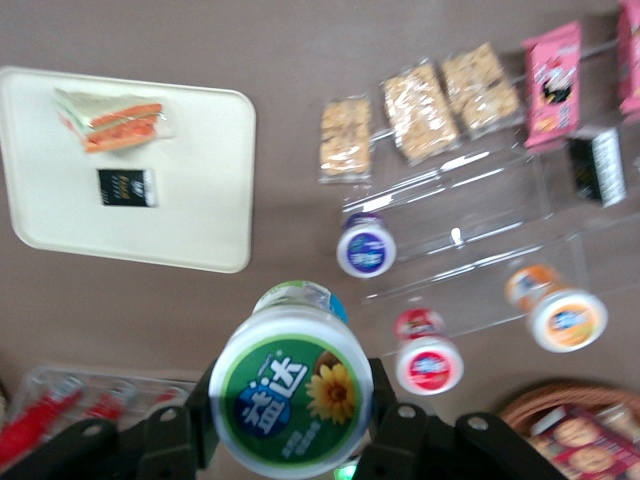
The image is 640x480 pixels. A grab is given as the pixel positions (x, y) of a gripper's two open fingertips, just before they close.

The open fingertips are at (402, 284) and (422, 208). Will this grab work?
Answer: No

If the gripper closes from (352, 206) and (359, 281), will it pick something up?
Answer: Yes

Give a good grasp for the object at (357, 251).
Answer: [[329, 245], [402, 242]]

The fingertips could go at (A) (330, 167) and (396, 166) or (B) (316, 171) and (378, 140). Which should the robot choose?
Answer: B

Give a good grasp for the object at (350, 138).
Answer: [[315, 140], [378, 139]]

